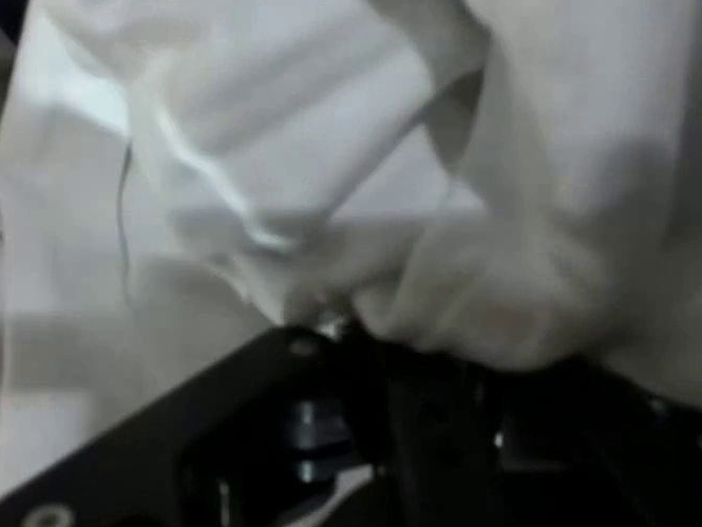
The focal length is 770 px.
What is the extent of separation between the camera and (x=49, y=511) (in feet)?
0.281

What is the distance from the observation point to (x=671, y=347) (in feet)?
0.373

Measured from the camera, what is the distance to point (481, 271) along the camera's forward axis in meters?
0.112

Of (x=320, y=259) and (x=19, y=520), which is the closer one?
(x=19, y=520)

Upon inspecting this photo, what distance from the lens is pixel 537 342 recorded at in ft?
0.361

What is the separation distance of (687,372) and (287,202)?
0.065 m

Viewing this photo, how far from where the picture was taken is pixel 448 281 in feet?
0.378

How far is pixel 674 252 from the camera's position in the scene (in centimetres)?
11.1

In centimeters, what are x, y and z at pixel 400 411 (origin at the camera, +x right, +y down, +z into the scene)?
(0.6, 1.9, 9.9)

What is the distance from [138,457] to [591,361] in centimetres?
6.5

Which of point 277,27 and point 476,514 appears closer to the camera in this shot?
point 476,514

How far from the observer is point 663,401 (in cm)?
11.5

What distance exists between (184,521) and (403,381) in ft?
0.111

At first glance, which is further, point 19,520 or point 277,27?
point 277,27

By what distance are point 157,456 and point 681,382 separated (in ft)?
0.241

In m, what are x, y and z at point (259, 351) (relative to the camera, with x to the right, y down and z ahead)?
(-0.014, 0.013, 0.119)

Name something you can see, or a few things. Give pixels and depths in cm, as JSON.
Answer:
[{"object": "shorts", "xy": [264, 69], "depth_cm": 12.2}]

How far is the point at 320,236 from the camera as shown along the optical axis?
0.132 m
